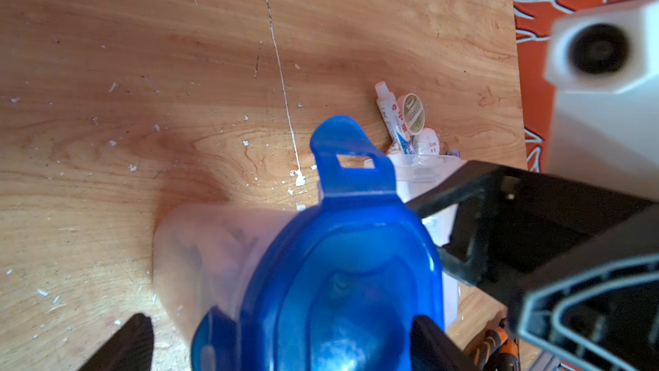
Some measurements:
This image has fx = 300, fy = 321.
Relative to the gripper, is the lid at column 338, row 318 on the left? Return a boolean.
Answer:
False
